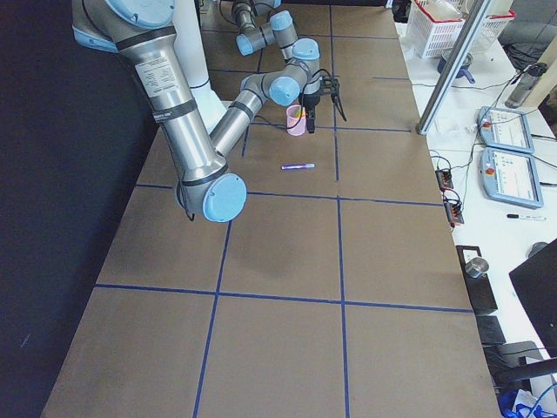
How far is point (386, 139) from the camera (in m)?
1.426
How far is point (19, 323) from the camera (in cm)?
85.6
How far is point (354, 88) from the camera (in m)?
1.637
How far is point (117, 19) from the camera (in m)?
0.552
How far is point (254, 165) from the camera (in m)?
1.332
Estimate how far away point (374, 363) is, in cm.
90.9
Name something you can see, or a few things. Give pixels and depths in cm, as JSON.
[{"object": "metal cup", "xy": [477, 266], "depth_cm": 108.9}, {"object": "aluminium frame post", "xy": [445, 88], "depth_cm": 123.9}, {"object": "white plastic basket", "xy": [434, 27], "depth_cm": 180.6}]
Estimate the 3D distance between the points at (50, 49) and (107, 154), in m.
0.434
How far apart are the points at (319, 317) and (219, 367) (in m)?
0.322
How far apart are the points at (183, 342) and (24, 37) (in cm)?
88.1
